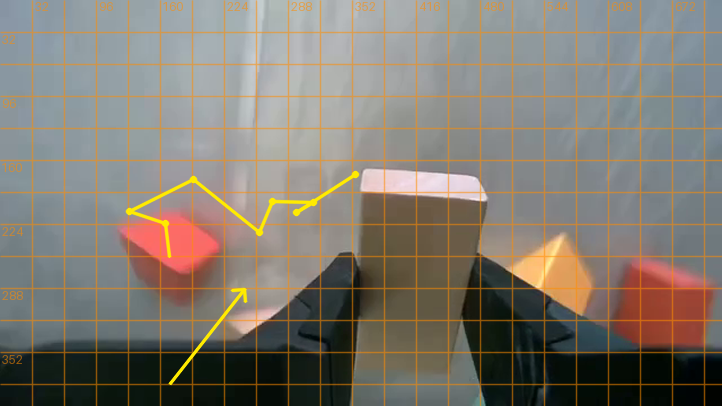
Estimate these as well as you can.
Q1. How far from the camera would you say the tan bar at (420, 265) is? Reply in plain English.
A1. 9.0 cm from the camera.

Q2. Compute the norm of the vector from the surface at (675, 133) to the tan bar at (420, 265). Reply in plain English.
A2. The distance is about 15.2 cm.

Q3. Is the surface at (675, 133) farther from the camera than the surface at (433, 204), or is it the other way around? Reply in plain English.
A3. Farther: the surface at (675, 133)

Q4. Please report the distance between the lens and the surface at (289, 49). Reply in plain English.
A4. Around 16.0 cm.

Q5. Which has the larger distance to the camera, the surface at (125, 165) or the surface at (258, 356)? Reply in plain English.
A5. It's the surface at (125, 165).

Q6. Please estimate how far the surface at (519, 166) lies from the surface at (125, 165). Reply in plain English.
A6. 18.4 cm

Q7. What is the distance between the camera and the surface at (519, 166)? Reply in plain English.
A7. Maybe 16.7 cm.

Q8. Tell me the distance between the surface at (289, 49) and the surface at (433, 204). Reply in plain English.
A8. Straight line: 11.4 cm.

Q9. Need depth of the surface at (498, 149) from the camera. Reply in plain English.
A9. About 16.5 cm.

